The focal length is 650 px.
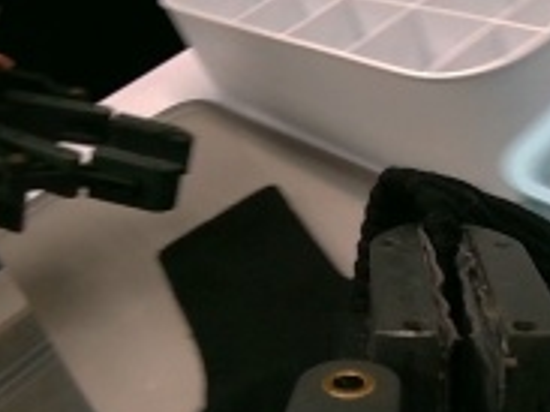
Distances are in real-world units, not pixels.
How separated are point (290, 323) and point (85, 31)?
74.6 cm

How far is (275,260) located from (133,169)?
78 mm

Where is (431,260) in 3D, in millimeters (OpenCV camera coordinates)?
(24, 8, 96)

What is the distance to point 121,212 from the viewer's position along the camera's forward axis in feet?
1.393

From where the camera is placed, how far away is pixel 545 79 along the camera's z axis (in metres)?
0.255

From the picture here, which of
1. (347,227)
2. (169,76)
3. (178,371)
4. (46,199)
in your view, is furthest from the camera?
(169,76)

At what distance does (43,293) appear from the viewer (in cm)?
38.7

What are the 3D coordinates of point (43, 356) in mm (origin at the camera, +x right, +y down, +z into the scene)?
(-113, 76, 344)

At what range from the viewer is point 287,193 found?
0.371 m

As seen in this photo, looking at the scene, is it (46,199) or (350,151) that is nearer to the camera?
(350,151)

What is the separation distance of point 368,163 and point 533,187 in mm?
179

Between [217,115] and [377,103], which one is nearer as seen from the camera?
[377,103]

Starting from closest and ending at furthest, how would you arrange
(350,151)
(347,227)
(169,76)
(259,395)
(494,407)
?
(494,407) < (259,395) < (347,227) < (350,151) < (169,76)

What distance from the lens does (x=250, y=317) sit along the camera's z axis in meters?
0.304

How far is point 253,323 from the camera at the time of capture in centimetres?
30.0

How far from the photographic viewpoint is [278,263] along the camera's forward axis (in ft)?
1.065

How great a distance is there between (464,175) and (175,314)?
155mm

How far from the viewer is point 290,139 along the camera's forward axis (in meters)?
0.413

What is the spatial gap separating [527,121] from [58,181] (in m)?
0.200

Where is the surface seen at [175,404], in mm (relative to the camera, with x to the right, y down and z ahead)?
(-41, 85, 285)

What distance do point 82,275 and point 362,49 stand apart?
20.0 cm

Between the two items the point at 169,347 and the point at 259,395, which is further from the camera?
the point at 169,347

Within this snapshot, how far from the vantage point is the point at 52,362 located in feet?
1.110
